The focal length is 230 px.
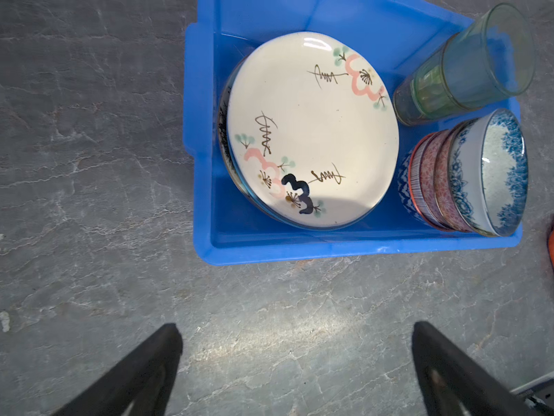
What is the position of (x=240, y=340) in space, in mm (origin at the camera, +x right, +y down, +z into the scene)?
(-40, 141, 273)

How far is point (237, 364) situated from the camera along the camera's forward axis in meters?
0.27

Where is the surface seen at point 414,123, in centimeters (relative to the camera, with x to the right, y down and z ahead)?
(19.3, -11.1, 31.4)

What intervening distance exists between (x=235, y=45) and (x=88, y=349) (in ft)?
1.09

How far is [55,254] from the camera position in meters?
0.23

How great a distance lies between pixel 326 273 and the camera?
0.30 metres

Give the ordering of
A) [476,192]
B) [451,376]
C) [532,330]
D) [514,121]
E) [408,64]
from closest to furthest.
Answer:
[451,376] → [476,192] → [514,121] → [408,64] → [532,330]

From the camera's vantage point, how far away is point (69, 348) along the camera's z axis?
0.769 feet

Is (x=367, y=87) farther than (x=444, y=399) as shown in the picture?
Yes

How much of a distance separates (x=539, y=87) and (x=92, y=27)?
746 mm

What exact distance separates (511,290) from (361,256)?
321 mm

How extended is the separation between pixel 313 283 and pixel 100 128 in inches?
11.12

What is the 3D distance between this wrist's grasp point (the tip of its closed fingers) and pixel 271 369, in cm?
22.7

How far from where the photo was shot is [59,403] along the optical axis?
231 mm

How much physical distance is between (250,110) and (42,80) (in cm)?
19.6

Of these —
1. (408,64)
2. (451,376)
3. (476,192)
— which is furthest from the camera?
(408,64)

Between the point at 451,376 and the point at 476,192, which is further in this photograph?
the point at 476,192

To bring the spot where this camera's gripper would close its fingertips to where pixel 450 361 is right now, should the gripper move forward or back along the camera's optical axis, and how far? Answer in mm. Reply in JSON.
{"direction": "back", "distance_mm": 24}

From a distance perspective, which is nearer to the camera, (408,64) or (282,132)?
(282,132)

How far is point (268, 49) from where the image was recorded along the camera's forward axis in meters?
0.24

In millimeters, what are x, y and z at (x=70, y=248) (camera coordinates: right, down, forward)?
(-196, 35, 237)

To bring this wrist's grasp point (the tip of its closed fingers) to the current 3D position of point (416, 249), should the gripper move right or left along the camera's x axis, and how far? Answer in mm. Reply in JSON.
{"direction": "right", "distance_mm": 131}

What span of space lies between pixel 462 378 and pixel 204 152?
0.568 feet

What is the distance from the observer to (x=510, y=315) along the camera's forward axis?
0.39m

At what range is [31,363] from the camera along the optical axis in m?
0.23

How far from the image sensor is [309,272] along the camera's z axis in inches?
11.67

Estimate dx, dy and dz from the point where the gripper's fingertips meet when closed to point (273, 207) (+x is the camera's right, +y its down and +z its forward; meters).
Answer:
(-0.008, -0.050, 0.139)
